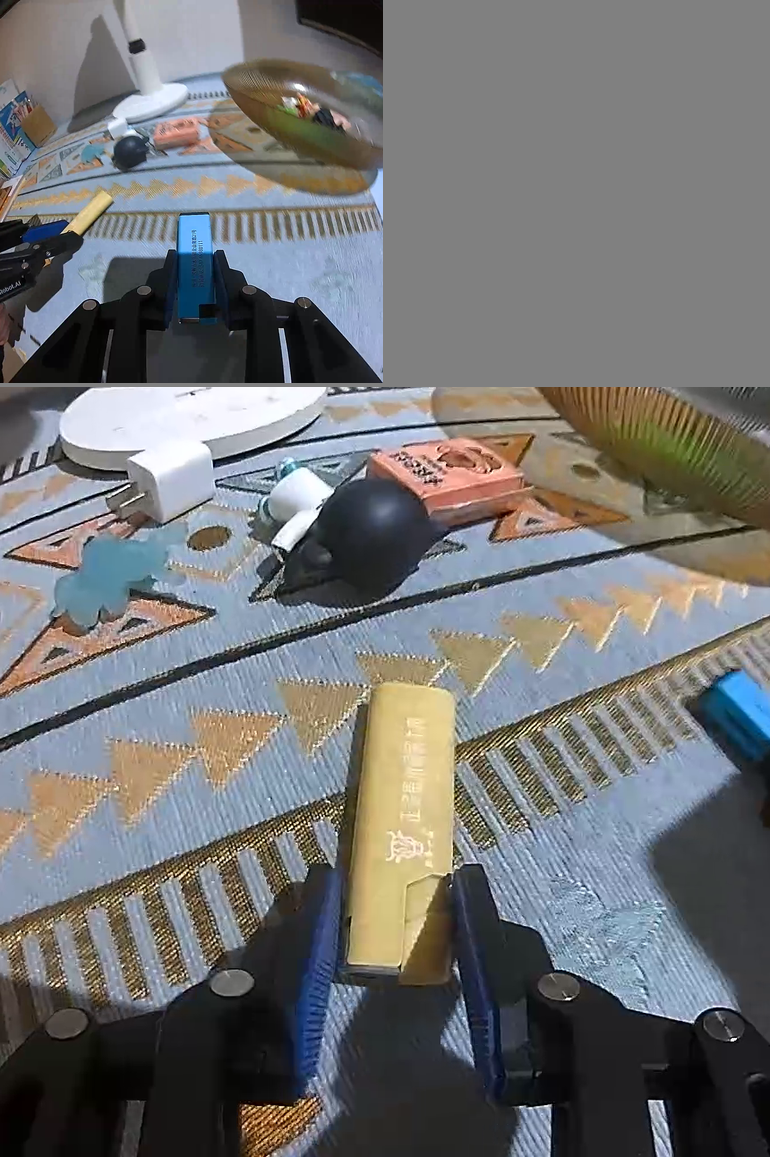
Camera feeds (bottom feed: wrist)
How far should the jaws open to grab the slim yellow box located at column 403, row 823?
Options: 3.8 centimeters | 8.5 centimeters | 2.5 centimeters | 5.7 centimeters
2.5 centimeters
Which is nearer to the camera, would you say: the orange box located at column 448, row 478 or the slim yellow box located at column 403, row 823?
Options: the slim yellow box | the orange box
the slim yellow box
